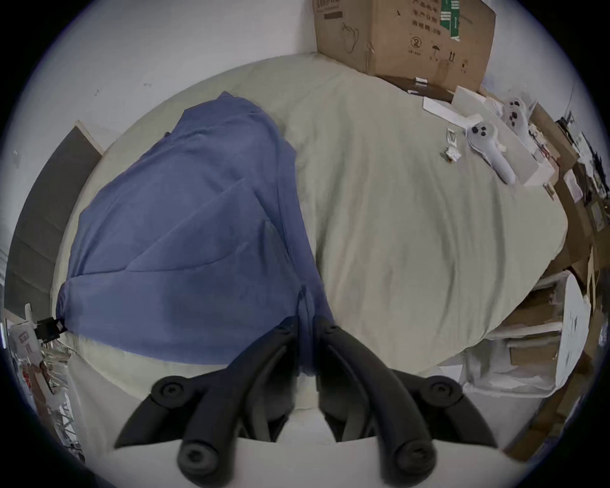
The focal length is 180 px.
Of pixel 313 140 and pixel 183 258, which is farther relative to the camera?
pixel 313 140

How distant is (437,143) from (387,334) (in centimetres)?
26.2

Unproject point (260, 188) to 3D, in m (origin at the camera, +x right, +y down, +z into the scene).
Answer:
(-0.045, -0.055, 0.170)

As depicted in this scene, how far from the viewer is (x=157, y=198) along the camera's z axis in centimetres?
18.5

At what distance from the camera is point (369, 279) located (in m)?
0.13

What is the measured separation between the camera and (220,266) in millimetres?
145

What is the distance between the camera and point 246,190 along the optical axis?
0.17 meters

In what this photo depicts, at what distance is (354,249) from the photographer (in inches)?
5.51

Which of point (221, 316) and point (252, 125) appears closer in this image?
point (221, 316)

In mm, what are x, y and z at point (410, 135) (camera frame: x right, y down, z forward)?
(151, -154, 198)

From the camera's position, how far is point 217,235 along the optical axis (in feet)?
0.51

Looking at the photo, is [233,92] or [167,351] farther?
[233,92]

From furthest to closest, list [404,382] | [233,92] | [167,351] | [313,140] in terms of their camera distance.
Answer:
[233,92] → [313,140] → [167,351] → [404,382]

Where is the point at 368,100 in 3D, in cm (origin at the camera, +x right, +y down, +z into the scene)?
(11.6, -26.3, 24.7)

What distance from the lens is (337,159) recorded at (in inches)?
7.21

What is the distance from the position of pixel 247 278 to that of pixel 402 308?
12.4 centimetres

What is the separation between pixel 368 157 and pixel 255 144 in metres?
0.14

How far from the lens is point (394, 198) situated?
15.7 cm

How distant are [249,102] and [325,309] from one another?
358 millimetres

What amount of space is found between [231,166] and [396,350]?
0.24 m

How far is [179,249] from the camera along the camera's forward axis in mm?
151

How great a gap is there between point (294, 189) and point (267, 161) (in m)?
0.06

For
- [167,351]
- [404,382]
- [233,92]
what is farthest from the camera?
[233,92]
